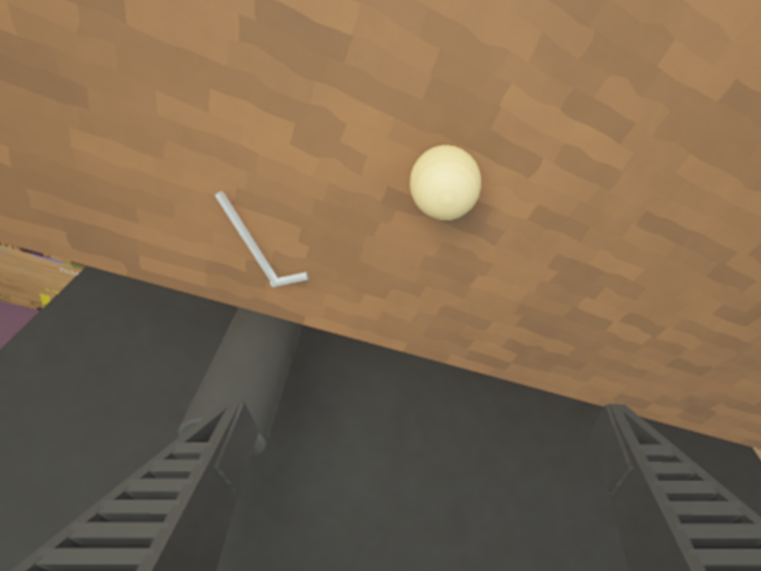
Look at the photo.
Distance from the claw tips to the ball is estimated at 0.15 meters.
The sideways correction needed to align the end effector with the hex key is 0.13 meters to the left.
Moving straight along its axis, the tool tip reaches the level of the hex key after 0.18 meters.
With the gripper as reference, the spot at (522,329) sits to the right.
To center on the spot at (194,14), the arm must translate left.
In camera coordinates, the spot at (194,14) has a depth of 0.20 meters.
